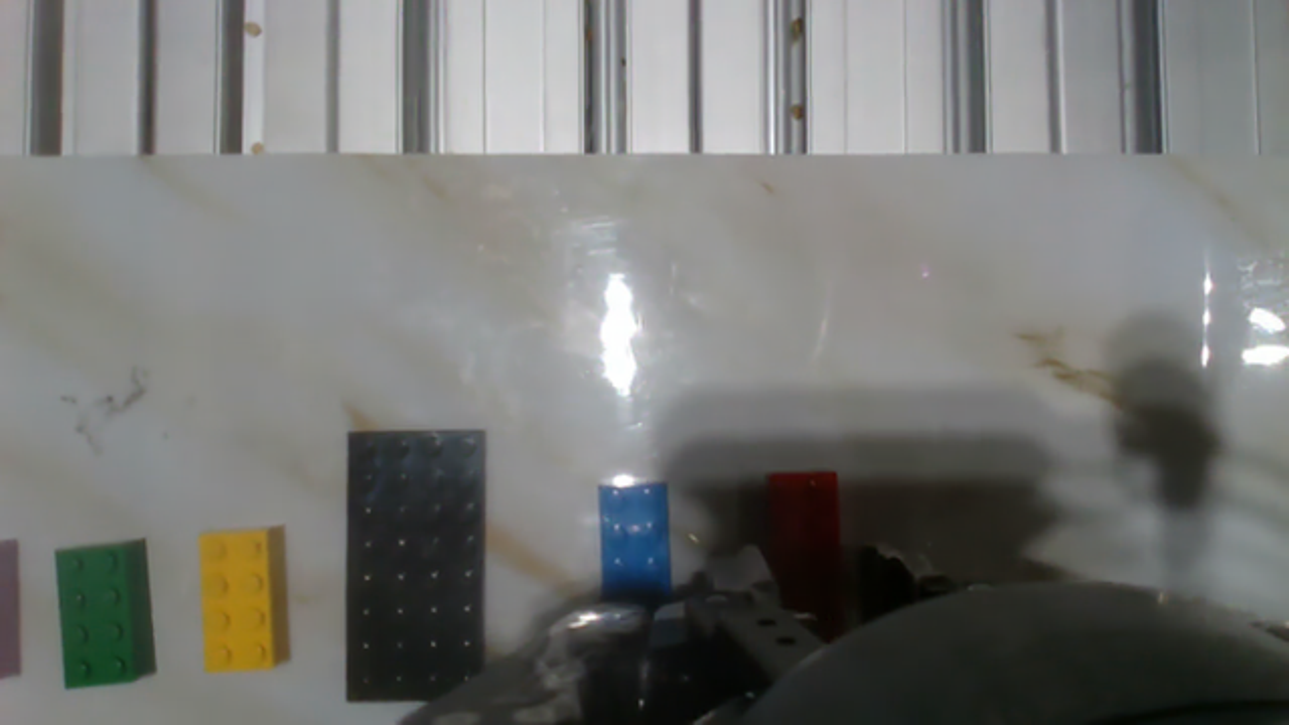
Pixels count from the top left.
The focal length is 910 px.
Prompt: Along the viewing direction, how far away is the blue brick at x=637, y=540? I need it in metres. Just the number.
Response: 0.217

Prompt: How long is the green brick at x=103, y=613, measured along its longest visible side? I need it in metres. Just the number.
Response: 0.031

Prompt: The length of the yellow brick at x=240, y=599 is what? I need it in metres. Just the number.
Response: 0.032

